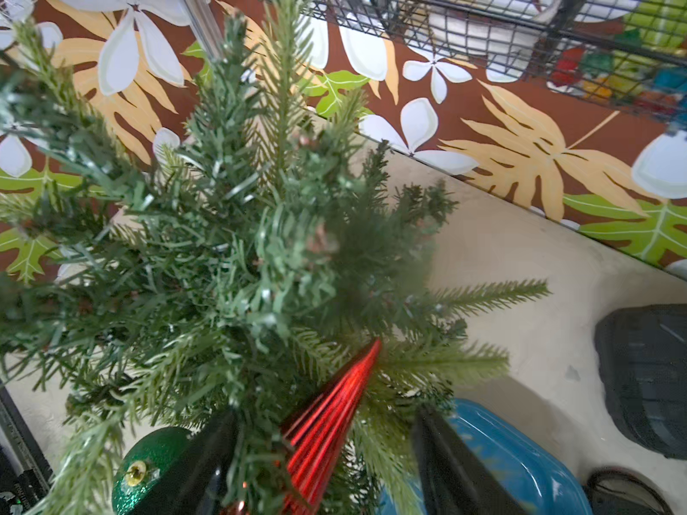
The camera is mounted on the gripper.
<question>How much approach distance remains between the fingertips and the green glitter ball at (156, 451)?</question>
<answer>Estimated 53 millimeters.</answer>
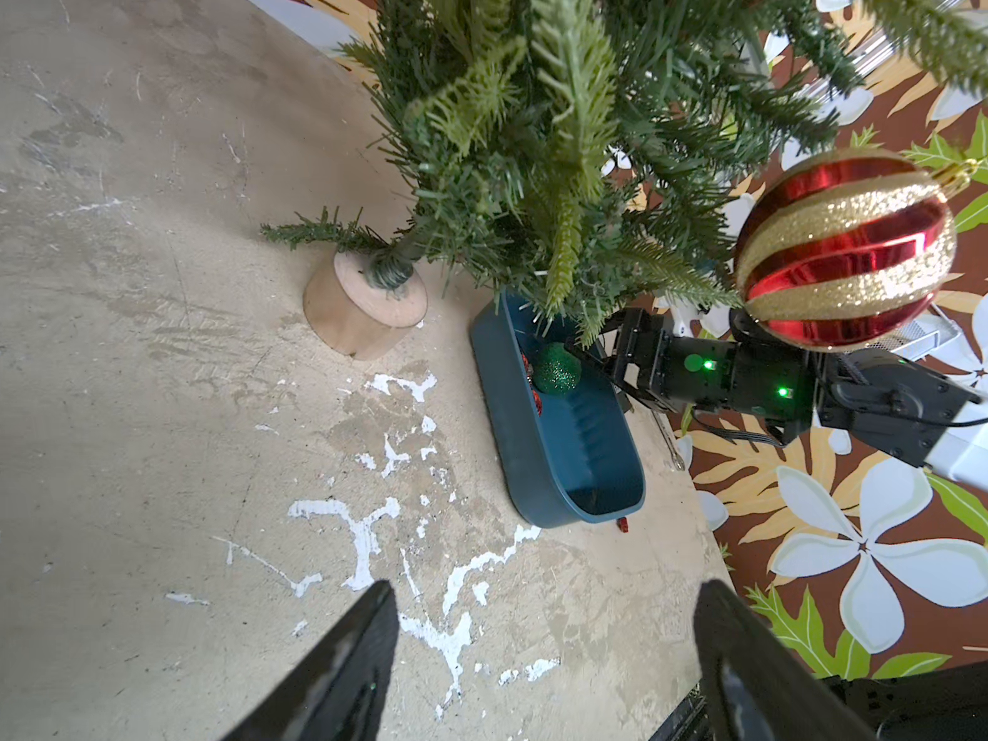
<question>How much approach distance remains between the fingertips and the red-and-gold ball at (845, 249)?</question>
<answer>Estimated 97 millimeters.</answer>
